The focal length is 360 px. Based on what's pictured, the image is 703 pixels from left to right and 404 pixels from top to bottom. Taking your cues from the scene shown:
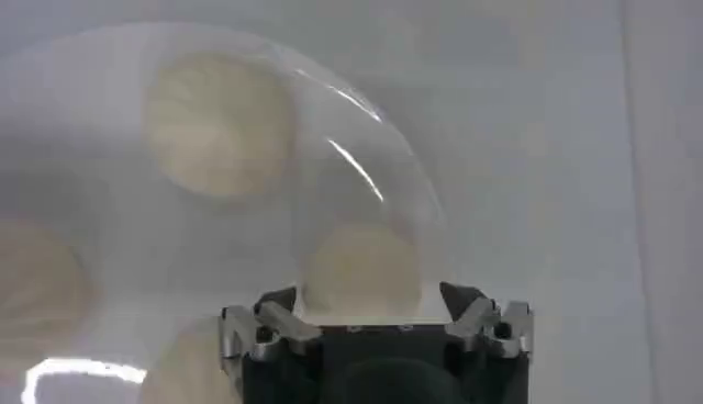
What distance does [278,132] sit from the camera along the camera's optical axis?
0.222 meters

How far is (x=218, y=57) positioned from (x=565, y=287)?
0.315 metres

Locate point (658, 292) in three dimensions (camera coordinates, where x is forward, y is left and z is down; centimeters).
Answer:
(33.2, -28.6, 8.0)

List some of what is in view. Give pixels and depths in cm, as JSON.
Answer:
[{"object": "plate", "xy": [379, 165], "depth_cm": 23.4}]

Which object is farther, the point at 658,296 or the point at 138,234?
the point at 658,296

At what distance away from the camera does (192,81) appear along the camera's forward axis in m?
0.203

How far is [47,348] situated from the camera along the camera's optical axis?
185 millimetres

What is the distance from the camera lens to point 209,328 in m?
0.210

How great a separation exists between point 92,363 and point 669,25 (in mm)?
516

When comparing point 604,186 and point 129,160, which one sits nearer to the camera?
point 129,160

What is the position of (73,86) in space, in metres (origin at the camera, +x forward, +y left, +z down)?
(0.183, 0.146, -0.063)

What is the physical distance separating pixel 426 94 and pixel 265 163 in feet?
0.437

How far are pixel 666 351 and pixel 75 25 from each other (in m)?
0.521

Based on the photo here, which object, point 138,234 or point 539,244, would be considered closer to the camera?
point 138,234

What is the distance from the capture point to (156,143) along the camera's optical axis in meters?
0.203

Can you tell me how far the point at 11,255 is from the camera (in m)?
0.180

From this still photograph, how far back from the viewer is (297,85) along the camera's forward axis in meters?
0.217

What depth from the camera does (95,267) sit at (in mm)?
193
